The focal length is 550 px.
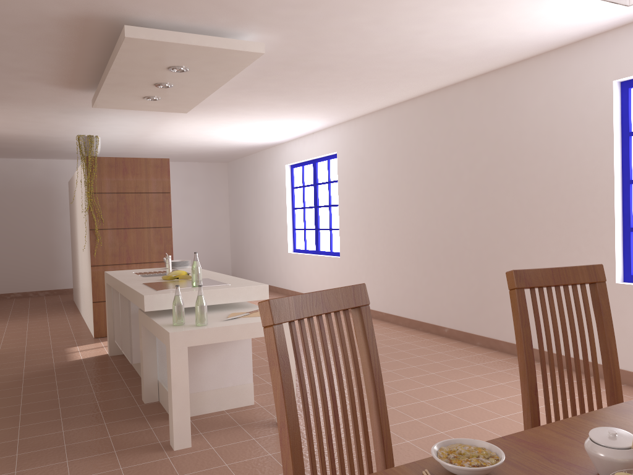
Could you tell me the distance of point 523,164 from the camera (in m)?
4.60

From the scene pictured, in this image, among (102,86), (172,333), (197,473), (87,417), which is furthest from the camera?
(102,86)

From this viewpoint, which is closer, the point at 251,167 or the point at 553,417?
the point at 553,417

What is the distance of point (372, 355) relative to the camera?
1.36m

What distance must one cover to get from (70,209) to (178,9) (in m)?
6.59

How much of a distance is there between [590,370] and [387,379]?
1.52 m

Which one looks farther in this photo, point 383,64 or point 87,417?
point 383,64

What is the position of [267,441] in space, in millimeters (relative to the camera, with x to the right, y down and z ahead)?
(-270, 1138, 3055)

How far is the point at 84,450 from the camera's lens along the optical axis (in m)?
3.02

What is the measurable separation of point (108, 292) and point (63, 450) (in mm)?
2330

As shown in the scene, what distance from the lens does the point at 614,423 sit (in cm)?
125

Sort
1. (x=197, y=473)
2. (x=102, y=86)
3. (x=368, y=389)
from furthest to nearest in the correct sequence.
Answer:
1. (x=102, y=86)
2. (x=197, y=473)
3. (x=368, y=389)

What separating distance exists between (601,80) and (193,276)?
3.21 metres

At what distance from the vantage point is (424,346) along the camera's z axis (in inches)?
204

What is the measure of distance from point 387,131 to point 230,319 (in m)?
3.74

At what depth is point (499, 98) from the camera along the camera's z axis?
15.8ft

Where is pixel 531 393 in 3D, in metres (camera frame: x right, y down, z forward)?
(0.61, 0.44, 1.56)

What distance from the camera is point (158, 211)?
634 centimetres

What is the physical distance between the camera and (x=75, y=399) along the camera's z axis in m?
3.91

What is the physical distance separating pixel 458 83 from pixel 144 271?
3479mm

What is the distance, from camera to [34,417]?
3577mm

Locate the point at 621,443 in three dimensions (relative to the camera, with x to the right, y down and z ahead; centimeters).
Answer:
(55, 37, 99)

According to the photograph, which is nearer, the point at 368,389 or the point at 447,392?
the point at 368,389
